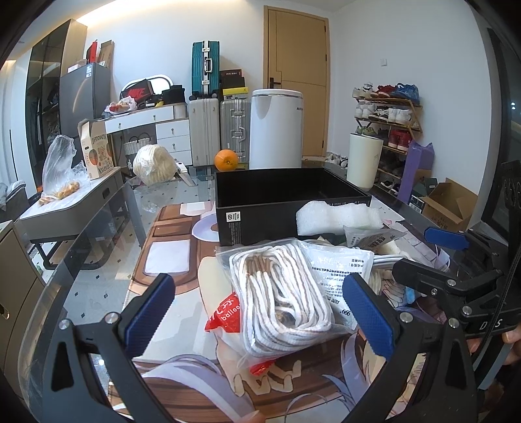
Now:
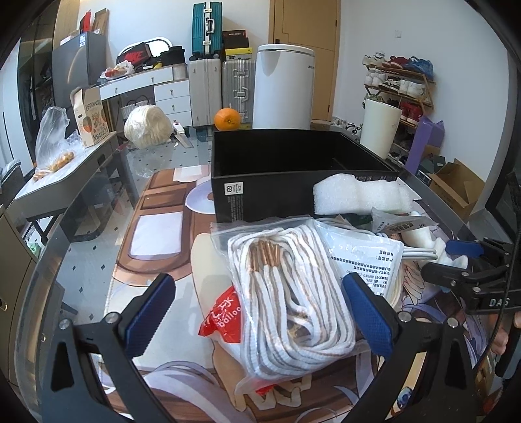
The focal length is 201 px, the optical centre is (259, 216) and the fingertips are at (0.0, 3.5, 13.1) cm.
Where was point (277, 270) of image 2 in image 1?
[267, 275]
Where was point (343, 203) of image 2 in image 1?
[317, 223]
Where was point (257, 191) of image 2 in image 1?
[252, 219]
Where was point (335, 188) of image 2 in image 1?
[311, 213]
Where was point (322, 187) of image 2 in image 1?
[302, 213]
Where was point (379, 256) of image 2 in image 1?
[352, 263]
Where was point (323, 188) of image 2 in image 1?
[302, 214]
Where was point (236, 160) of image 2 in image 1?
[234, 195]
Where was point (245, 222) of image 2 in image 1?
[242, 245]
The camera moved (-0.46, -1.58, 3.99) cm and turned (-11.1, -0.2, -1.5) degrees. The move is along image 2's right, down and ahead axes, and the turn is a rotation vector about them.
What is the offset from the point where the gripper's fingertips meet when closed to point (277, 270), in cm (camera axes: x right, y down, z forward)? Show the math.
Same point in image 1: (267, 275)
Lens distortion: small
Without the rotation = (267, 275) rotated by (11.1, 0.2, 1.5) degrees = (266, 235)
Shift in y = 235 - 270 = -35 px
Pixels from centre = 235 - 216 = 19 px
Depth = (focal length * move down - pixels from centre * move ahead) / shift = (201 * (-1.58) - 19 * 3.99) / (-35) = (-317.58 - 75.81) / (-35) = -393.39 / (-35) = 11.2 cm
Right of the camera ≈ 1.0 cm
Down from the camera ≈ 3.2 cm
Offset = (right, down, depth) - fingertips = (1.0, 3.2, 11.2) - (0.0, 3.5, 13.1) = (1.0, -0.3, -1.9) cm
Would closing now pinch that exact spot? yes
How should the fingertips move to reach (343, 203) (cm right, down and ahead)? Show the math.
Same point in image 1: (317, 223)
Lens distortion: too large to triangulate
Depth by eye ≈ 12.0 cm
Right of the camera ≈ 5.4 cm
Down from the camera ≈ -0.8 cm
Offset = (right, down, depth) - fingertips = (5.4, -0.8, 12.0) - (0.0, 3.5, 13.1) = (5.4, -4.3, -1.1) cm
Would closing now pinch that exact spot? no
